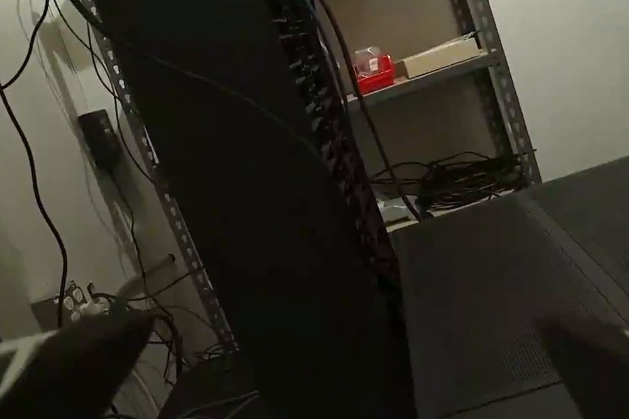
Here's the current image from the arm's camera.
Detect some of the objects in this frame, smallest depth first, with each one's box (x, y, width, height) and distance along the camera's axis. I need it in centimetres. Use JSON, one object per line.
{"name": "white flat box", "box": [400, 35, 83, 44], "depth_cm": 146.1}
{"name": "red plastic container", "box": [352, 47, 45, 48], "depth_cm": 152.4}
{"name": "black power adapter", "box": [77, 109, 47, 67], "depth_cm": 178.6}

